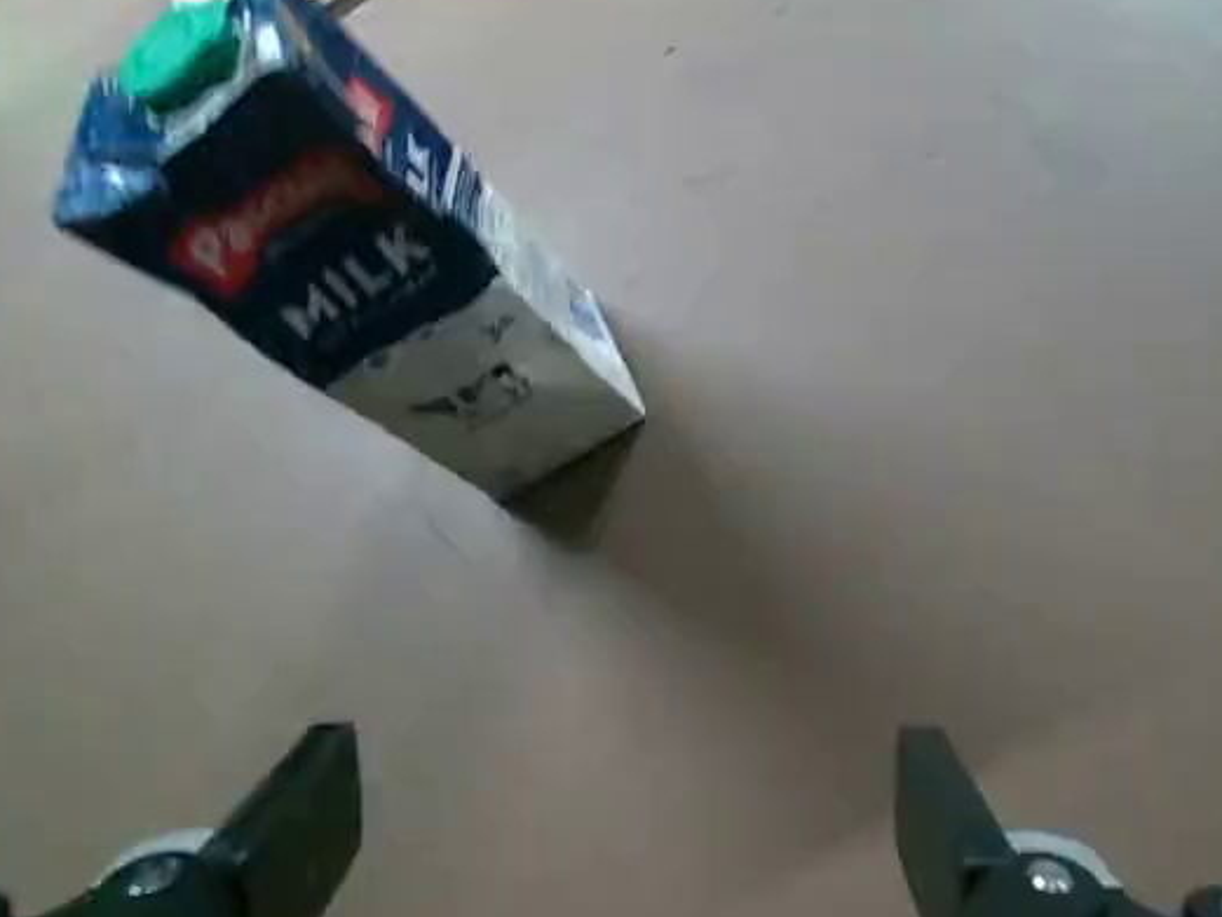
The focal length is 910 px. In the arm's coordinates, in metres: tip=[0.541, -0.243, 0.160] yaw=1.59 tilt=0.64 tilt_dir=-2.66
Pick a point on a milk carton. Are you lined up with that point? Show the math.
Milk carton: at (355, 299)
Spot straight below the gripper: (814, 789)
Error right in the image ≈ -0.096 m
Error up in the image ≈ 0.123 m
Image right, in the arm's axes = (cos(yaw), sin(yaw)) = (cos(1.59), sin(1.59)) = (-0.019, 1.000)
Image up, in the arm's axes = (-sin(yaw), cos(yaw)) = (-1.000, -0.019)
Move = error right × image right + error up × image up = -0.096 × (-0.019, 1.000) + 0.123 × (-1.000, -0.019) = (-0.121, -0.098) m
New position = tip + move = (0.541, -0.243) + (-0.121, -0.098) = (0.420, -0.341) m
Length of the move = √((-0.121)² + (-0.098)²) = 0.156 m
Lined up (within 0.02 m)? 0.156 ≥ 0.02, so no
